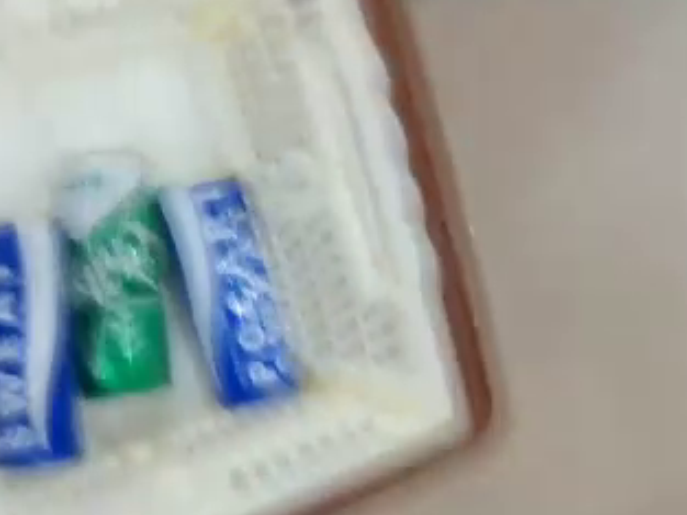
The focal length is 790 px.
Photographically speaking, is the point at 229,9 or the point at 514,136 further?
the point at 514,136

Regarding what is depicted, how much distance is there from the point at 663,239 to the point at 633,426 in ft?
0.543

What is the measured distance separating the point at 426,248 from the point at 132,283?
174 millimetres

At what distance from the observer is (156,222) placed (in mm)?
438

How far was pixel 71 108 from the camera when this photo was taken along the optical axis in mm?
445

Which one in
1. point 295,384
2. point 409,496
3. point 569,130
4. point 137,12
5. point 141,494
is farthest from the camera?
point 569,130

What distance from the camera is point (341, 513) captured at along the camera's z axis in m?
0.288

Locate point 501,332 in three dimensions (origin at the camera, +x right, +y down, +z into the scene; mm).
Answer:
(118, 53, 579)

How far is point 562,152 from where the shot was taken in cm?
61.3

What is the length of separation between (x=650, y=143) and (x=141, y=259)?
1.516ft

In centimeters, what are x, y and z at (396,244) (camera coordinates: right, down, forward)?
(2.3, -0.6, 34.0)

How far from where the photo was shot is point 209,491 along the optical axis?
32.7cm

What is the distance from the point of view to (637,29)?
665mm

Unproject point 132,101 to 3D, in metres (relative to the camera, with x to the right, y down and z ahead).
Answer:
(-0.125, -0.097, 0.464)

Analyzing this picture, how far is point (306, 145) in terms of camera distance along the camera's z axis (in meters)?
0.392

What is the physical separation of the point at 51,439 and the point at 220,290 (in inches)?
4.92

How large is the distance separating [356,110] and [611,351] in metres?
0.388

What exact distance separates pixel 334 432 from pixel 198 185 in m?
0.171

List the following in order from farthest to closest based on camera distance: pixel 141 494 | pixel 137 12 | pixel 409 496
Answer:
pixel 409 496 > pixel 137 12 > pixel 141 494

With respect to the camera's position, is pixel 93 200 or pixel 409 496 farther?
pixel 409 496

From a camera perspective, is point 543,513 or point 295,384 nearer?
point 295,384

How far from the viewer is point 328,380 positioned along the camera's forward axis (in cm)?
43.5

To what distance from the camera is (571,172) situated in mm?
616
